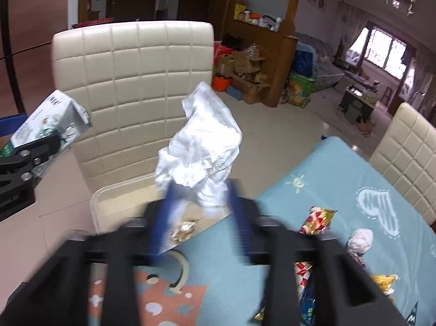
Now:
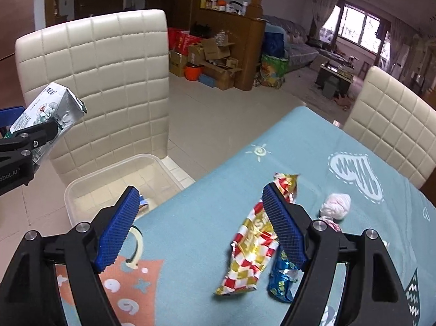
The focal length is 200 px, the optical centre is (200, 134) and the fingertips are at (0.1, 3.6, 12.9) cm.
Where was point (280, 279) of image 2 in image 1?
[310, 306]
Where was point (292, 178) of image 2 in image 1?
[327, 213]
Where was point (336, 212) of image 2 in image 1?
[361, 247]
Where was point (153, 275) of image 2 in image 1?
[196, 300]
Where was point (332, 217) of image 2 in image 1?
[357, 251]
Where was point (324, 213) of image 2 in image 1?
[351, 247]
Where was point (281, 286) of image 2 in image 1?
[310, 312]
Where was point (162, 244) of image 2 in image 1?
[206, 270]
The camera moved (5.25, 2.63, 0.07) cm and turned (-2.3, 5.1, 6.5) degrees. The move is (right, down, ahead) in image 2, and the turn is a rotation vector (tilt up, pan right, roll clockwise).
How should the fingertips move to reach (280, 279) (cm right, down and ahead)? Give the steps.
Match in image 1: (310, 306)
Lens distortion: too large to triangulate
Depth ≈ 15.9 cm
Right of the camera ≈ 8.6 cm
Down from the camera ≈ 15.6 cm
From the fingertips = (right, down, depth) − fingertips = (8.6, 15.6, 15.9) − (0.1, 3.6, 12.9) = (8.5, 12.0, 3.0) cm
Between the fingers? no
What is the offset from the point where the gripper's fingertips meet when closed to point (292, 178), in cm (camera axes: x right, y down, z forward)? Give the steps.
Match in image 1: (327, 213)
Lens distortion: too large to triangulate
Depth ≈ 27.5 cm
Right of the camera ≈ 14.0 cm
Down from the camera ≈ 6.7 cm
From the fingertips = (right, down, depth) − fingertips = (14.0, 6.7, 27.5) − (0.1, 3.6, 12.9) = (13.9, 3.1, 14.6) cm
Between the fingers? no
